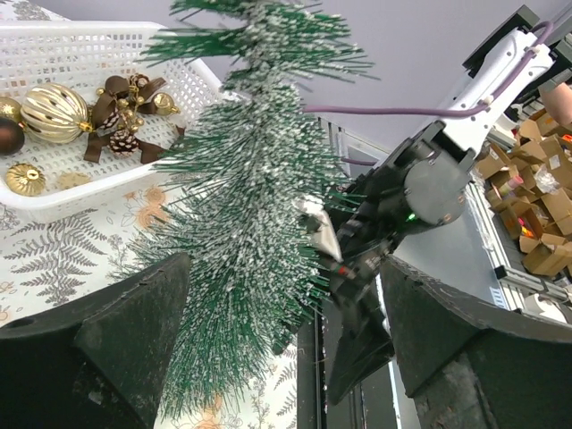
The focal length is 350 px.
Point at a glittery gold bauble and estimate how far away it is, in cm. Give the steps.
Position in the image: (54, 111)
Opposite edges: (47, 83), (62, 143)
Size in the image = sqrt((62 - 47)^2 + (143 - 83)^2) = 62 px
Real size ≈ 7.5 cm
Distance from the camera = focal length * real size / size in the image = 350 * 7.5 / 62 = 42.3 cm
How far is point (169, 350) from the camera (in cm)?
12.5
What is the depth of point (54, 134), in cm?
44.6
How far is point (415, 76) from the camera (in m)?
0.761
